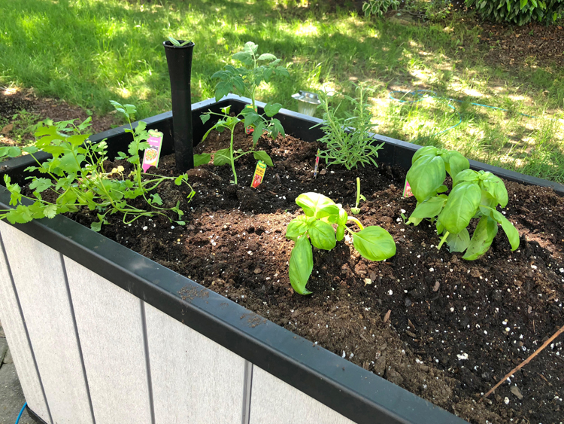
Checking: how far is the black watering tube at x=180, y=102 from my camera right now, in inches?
47.8 inches
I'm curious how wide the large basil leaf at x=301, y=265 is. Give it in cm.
3.8 centimetres
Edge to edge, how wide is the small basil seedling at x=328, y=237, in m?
0.166 metres
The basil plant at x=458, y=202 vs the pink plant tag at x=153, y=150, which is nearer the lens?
The basil plant
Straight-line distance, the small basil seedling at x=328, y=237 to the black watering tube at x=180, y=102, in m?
0.463 metres
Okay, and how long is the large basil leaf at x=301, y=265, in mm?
92 millimetres
